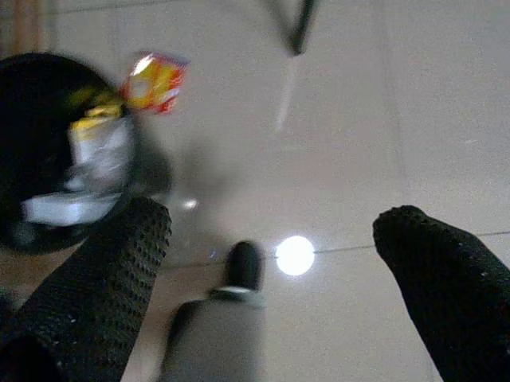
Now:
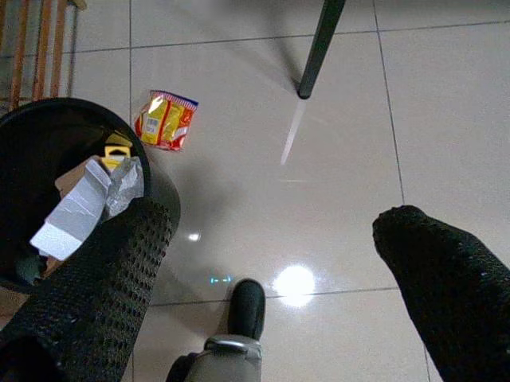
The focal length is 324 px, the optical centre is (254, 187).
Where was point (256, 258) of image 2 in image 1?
[254, 220]
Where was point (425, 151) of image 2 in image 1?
[424, 107]
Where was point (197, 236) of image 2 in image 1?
[195, 203]
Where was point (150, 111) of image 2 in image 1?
[137, 73]
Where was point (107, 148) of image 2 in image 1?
[95, 112]
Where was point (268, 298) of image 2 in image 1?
[266, 258]
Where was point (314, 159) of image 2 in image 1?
[309, 119]
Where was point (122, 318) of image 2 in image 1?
on the gripper
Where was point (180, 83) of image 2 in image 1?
[168, 43]
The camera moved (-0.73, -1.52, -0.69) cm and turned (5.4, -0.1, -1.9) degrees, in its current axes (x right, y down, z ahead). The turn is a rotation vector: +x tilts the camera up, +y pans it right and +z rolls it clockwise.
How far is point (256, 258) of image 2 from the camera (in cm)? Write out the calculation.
Match in image 1: (254, 220)
Lens distortion: small
Corrected for the turn = (254, 220) rotated by (-5.4, 0.1, 1.9) degrees = (253, 251)
Parallax in y = 251 - 258 = -7 px, too small to triangulate
Depth: about 64.8 cm
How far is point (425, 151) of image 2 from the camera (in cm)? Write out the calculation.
Match in image 1: (424, 107)
Lens distortion: small
Corrected for the turn = (424, 107) rotated by (-5.4, 0.1, 1.9) degrees = (424, 144)
Parallax in y = 144 - 151 = -7 px, too small to triangulate
Depth: about 67.8 cm
